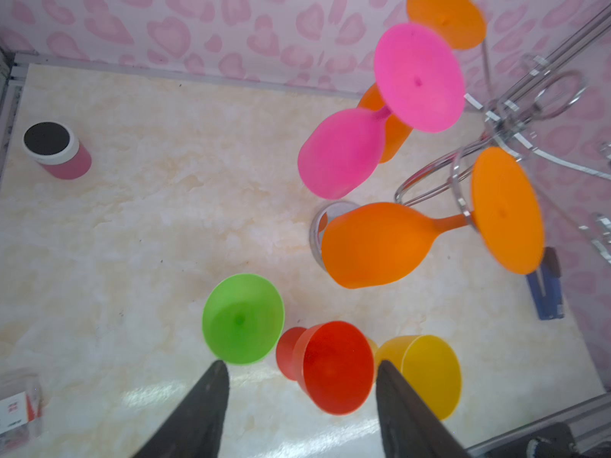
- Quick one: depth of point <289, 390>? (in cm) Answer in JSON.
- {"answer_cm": 39.7}
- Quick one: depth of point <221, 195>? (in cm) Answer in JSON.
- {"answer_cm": 46.5}
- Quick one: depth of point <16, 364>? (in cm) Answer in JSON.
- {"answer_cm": 31.7}
